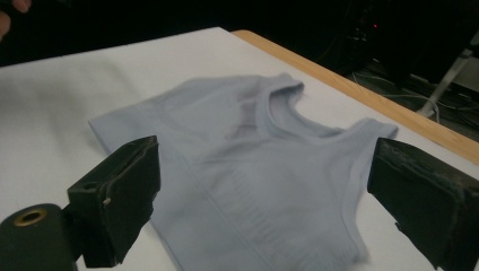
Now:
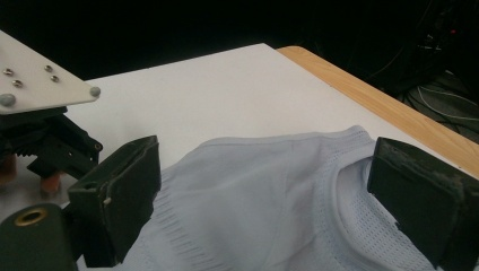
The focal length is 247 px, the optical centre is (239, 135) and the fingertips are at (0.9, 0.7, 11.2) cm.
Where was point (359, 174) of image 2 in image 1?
[285, 99]
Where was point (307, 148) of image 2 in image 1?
[250, 82]
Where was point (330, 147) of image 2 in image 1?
[266, 82]
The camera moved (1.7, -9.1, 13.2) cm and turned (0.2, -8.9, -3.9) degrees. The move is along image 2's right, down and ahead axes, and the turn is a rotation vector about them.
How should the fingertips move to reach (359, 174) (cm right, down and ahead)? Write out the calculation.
Same point in image 1: (285, 99)
Lens distortion: small
With the camera's turn undone = (285, 99) rotated by (-0.2, 8.9, 3.9) degrees = (329, 103)
Disparity in y = 103 - 174 = -71 px
Pixels from centre = 103 - 135 = -32 px
Depth = (focal length · move down - pixels from centre · move ahead) / disparity = (247 · (-9.1) - (-32) · 13.2) / (-71) = (-2247.7 - (-422.4)) / (-71) = -1825.3 / (-71) = 25.7 cm
Right of the camera ≈ 12.7 cm
Down from the camera ≈ 4.2 cm
Offset = (right, down, depth) - fingertips = (12.7, 4.2, 25.7) - (0.9, 0.7, 11.2) = (11.8, 3.5, 14.5) cm
Between the fingers? no
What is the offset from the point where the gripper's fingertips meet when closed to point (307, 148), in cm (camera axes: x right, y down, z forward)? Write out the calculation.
Same point in image 1: (250, 82)
Lens distortion: small
With the camera's turn undone = (250, 82) rotated by (-0.2, 8.9, 3.9) degrees = (293, 84)
Disparity in y = 84 - 148 = -64 px
Pixels from centre = 84 - 135 = -51 px
Depth = (focal length · move down - pixels from centre · move ahead) / disparity = (247 · (-9.1) - (-51) · 13.2) / (-64) = (-2247.7 - (-673.2)) / (-64) = -1574.5 / (-64) = 24.6 cm
Right of the camera = (x - centre x) · depth / focal length = (307 - 239) · 24.6 / 247 = 6.8 cm
Down from the camera = (y - centre y) · depth / focal length = (148 - 135) · 24.6 / 247 = 1.3 cm
Offset = (right, down, depth) - fingertips = (6.8, 1.3, 24.6) - (0.9, 0.7, 11.2) = (5.9, 0.6, 13.4) cm
Between the fingers? no
